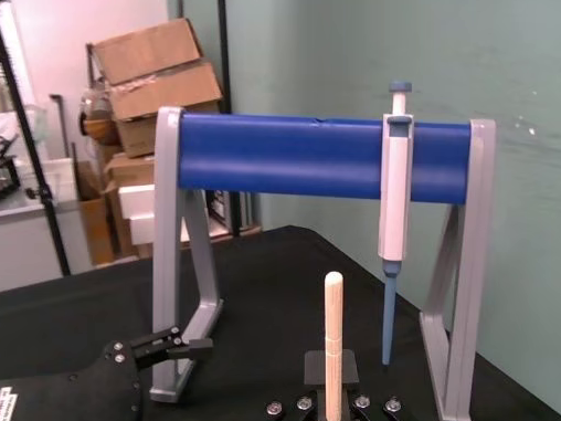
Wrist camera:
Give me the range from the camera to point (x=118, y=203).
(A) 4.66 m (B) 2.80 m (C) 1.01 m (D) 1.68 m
(D)
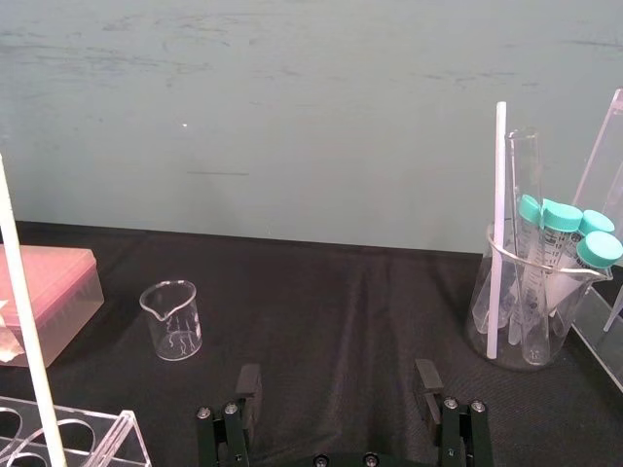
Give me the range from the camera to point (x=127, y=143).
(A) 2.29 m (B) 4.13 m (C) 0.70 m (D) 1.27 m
(C)
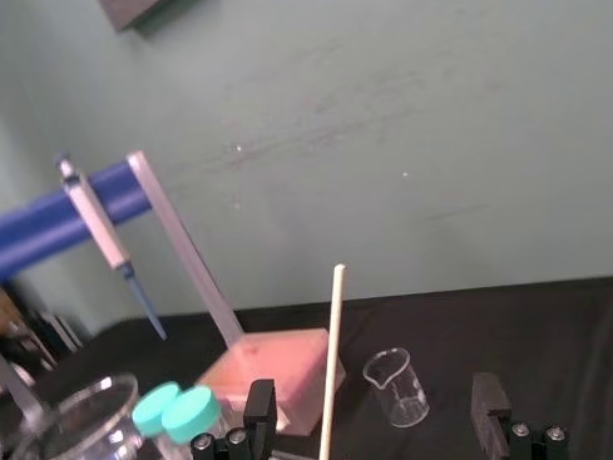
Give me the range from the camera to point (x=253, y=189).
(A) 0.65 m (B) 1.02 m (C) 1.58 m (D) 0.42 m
(B)
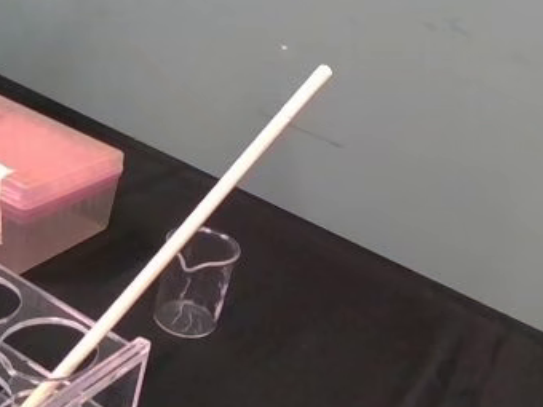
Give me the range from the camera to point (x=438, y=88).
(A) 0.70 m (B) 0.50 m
(A)
